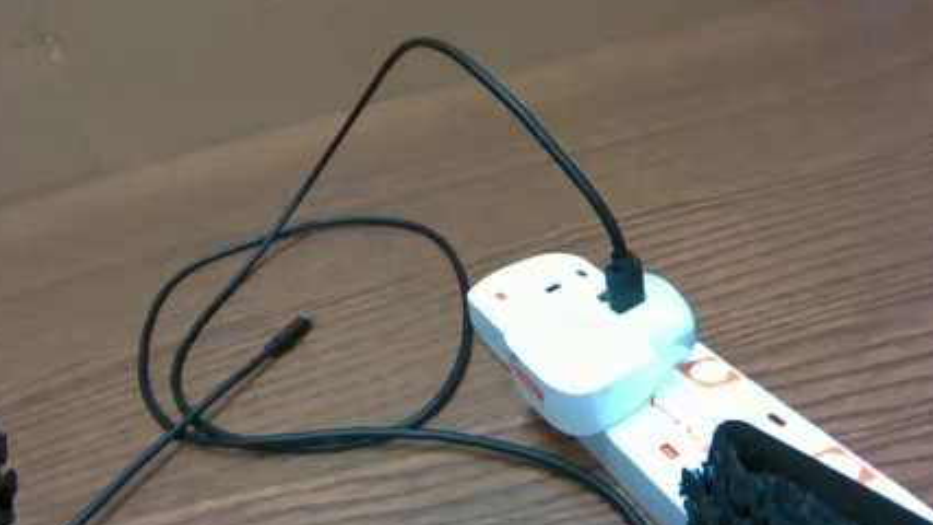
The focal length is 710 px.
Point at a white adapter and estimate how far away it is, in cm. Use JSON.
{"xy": [628, 386], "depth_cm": 25.5}
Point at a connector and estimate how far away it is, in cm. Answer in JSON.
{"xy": [623, 294], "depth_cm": 26.3}
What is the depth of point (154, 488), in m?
0.32
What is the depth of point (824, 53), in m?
0.53
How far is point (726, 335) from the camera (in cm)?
31.9
